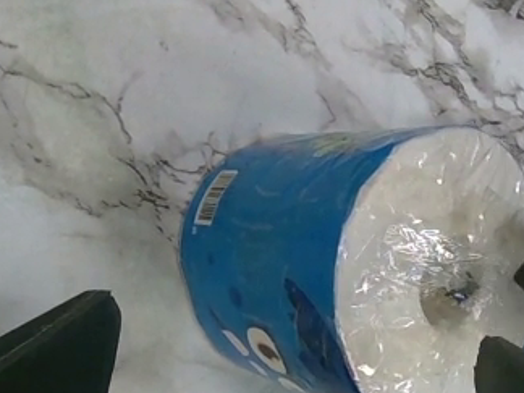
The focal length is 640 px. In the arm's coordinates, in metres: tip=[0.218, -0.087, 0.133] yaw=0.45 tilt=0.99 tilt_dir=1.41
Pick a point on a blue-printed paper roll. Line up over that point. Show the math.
Blue-printed paper roll: at (350, 261)
Where the gripper would land: (86, 293)
Error right in the picture ≈ 0.041 m
Error up in the picture ≈ 0.018 m
Picture right, in the arm's axes = (cos(yaw), sin(yaw)) = (cos(0.45), sin(0.45)) = (0.900, 0.435)
Picture up, in the arm's axes = (-sin(yaw), cos(yaw)) = (-0.435, 0.900)
Move = error right × picture right + error up × picture up = 0.041 × (0.900, 0.435) + 0.018 × (-0.435, 0.900) = (0.029, 0.034) m
Target = tip + move = (0.218, -0.087) + (0.029, 0.034) = (0.247, -0.053) m
Distance to move = √(0.029² + 0.034²) = 0.045 m
Lined up before the move (within 0.02 m)? 0.045 ≥ 0.02, so no
